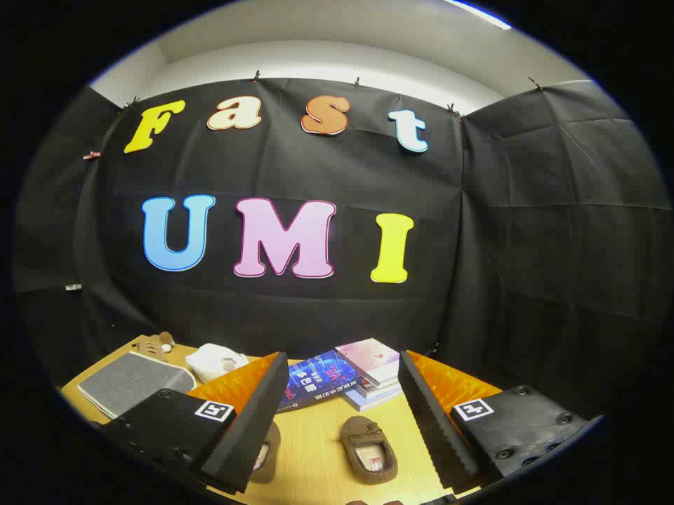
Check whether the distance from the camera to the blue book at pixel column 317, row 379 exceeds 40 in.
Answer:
No
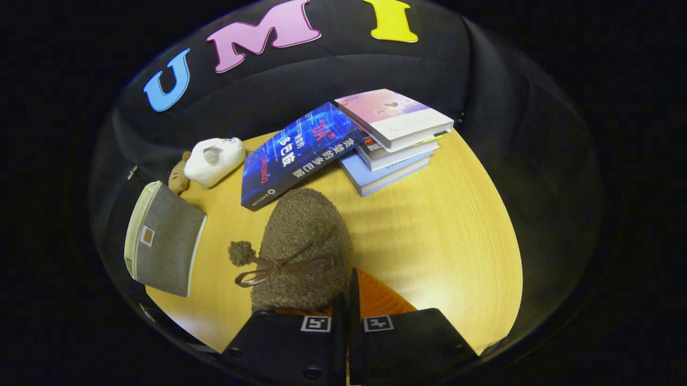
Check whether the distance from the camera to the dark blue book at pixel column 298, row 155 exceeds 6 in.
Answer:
Yes
